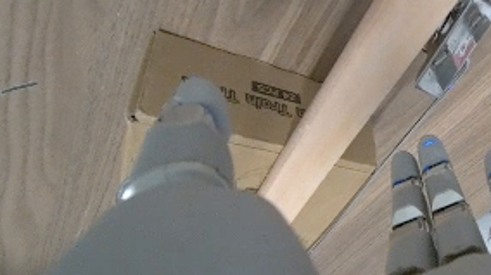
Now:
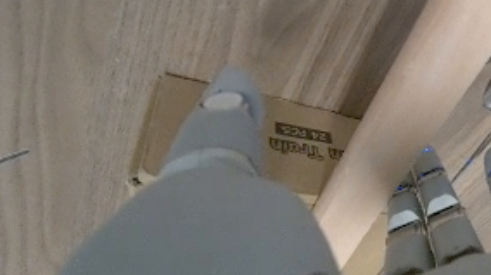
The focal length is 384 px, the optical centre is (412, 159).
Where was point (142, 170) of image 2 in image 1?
[139, 110]
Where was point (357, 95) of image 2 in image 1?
[324, 64]
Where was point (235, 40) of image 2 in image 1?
[221, 7]
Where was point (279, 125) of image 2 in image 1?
[255, 83]
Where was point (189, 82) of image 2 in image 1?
[179, 38]
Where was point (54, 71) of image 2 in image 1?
[63, 18]
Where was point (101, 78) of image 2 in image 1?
[103, 28]
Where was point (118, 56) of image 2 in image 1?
[119, 11]
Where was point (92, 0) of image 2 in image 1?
out of view
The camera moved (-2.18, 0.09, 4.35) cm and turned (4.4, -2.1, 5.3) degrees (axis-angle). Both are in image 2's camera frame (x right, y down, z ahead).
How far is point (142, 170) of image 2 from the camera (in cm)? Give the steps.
Same point in image 1: (139, 110)
Lens distortion: small
Without the rotation = (139, 110) rotated by (-4.4, 2.1, -5.3) degrees = (159, 165)
Disparity in x = 159 − 142 = 17 px
Pixels from centre = 159 − 412 = -253 px
Depth = (focal length × move right − pixels from centre × move ahead) / disparity = (384 × (-2.18) − (-253) × 4.35) / 17 = (-837.12 − (-1100.55)) / 17 = 263.43 / 17 = 15.5 cm
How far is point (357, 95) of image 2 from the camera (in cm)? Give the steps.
Same point in image 1: (324, 64)
Lens distortion: small, but non-square pixels can throw off triangulation
Depth ≈ 23.9 cm
